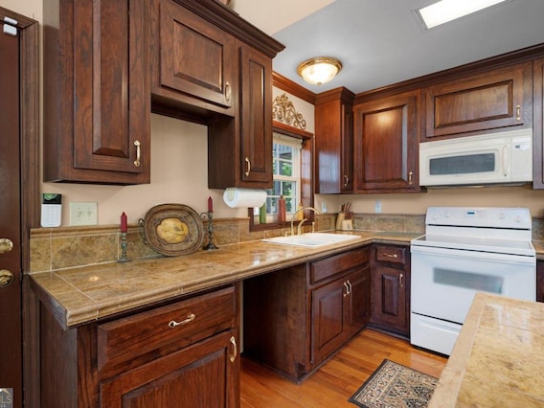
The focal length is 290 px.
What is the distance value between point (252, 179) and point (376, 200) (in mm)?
1928

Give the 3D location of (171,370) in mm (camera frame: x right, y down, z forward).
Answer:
(-383, 633, 1077)

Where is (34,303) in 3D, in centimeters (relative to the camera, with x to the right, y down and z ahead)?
(-105, 44, 123)

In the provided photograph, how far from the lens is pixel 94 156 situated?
1171 millimetres

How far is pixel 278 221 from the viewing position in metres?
2.68

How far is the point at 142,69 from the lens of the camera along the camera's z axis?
1.30 metres

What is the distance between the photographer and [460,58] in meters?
2.35

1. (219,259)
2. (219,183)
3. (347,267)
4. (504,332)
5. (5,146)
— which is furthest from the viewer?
(347,267)

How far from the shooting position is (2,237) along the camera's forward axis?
1.16 metres

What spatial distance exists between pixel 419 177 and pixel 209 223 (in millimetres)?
2005

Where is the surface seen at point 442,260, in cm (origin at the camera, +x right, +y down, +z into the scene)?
(133, 44, 232)

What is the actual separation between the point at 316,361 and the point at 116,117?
6.25 ft

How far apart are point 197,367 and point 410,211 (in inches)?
105

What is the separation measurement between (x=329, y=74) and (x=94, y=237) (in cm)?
203

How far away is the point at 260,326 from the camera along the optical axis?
2127 mm

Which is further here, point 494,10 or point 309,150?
point 309,150

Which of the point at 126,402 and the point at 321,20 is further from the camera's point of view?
the point at 321,20

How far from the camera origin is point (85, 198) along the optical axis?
141 cm

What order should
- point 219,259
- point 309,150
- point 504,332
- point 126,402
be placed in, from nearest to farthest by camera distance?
point 504,332, point 126,402, point 219,259, point 309,150

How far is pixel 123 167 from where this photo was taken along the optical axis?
1258 mm

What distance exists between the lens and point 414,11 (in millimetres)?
1697

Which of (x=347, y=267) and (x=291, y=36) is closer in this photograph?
(x=291, y=36)

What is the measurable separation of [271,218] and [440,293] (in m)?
1.48
